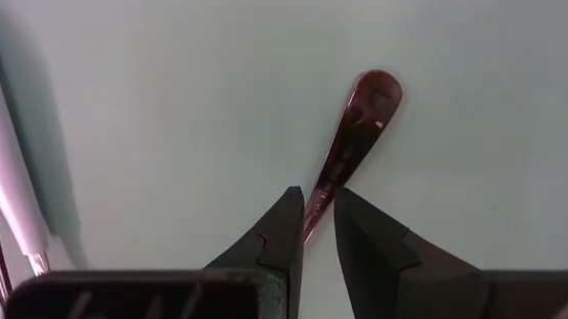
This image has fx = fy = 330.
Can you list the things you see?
I see a glossy dark red elongated object, a pale handle with a metallic end, part of a thin dark item at the left edge, a pale surface and my black gripper fingers.
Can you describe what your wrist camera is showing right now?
My black gripper fingers are at the bottom of the view, over a pale, smooth surface. A glossy dark red, elongated object lies between and beyond them. At the left edge, part of a pale handle with a metallic end is visible, next to a shadow.
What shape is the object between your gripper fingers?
Long and slim, with a rounded end
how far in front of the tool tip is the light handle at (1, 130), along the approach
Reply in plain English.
Roughly 1.0 centimeters ahead of the tips.
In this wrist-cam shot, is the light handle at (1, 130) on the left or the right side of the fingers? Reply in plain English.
That's left.
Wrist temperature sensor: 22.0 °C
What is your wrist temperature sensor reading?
My wrist temperature sensor reads 22.0 °C.
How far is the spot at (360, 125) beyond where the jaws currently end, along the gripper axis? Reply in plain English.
About 1.0 centimeters.
